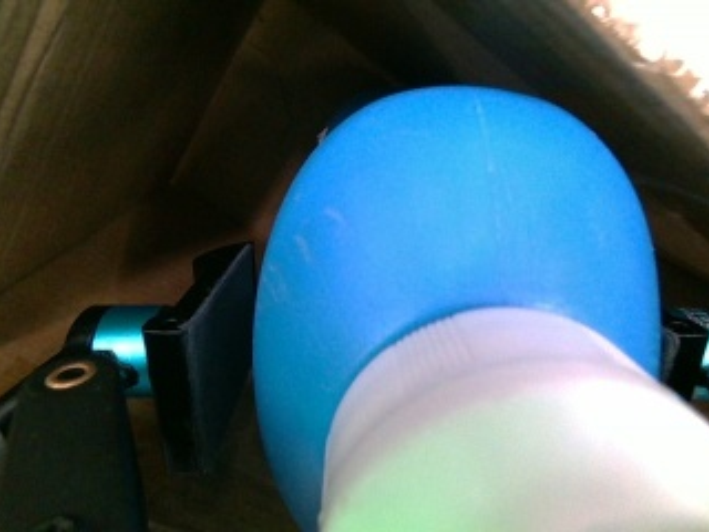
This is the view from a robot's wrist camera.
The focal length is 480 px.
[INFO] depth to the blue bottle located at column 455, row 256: 6.6 cm
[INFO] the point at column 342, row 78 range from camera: 19.5 cm
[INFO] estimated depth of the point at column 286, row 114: 20.0 cm
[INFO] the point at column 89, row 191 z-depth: 11.6 cm
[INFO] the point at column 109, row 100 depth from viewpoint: 9.8 cm
